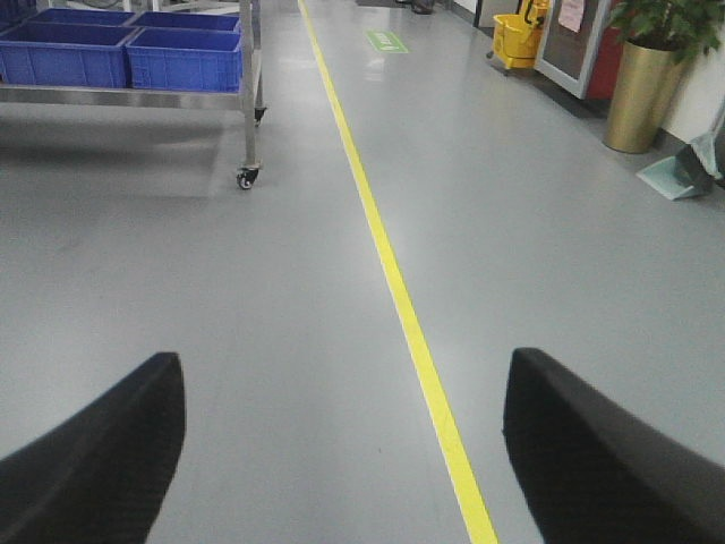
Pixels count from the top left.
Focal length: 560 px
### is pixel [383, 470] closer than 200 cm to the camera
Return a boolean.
true

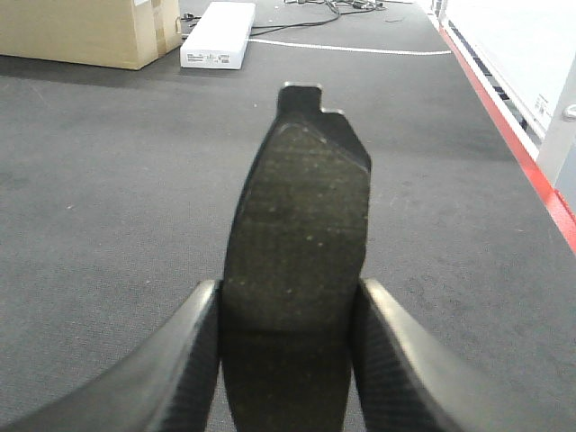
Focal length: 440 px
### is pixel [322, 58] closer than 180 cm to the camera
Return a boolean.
true

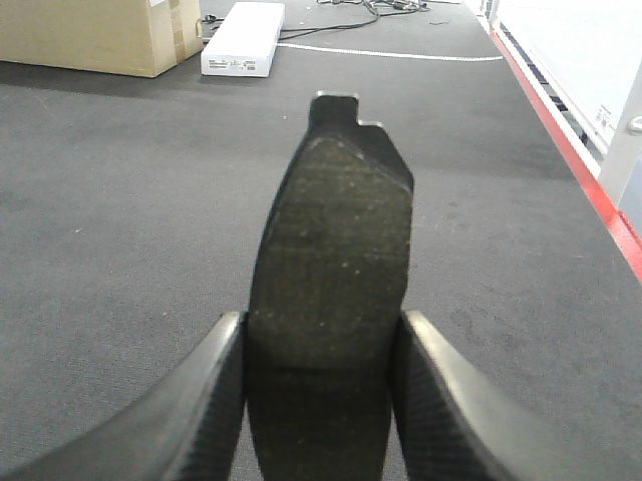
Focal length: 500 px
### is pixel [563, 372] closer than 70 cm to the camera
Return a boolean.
true

